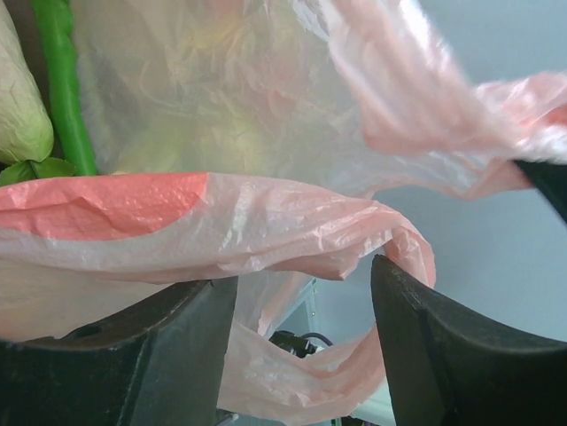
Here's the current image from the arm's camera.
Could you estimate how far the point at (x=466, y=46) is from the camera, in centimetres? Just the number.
52.4
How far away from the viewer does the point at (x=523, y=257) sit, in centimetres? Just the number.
57.2
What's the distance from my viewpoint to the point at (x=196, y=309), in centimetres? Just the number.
9.8
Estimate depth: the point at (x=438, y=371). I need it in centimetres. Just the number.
7.1
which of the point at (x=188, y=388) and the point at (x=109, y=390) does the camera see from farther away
point at (x=188, y=388)
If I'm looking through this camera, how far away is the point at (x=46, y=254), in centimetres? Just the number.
11.7
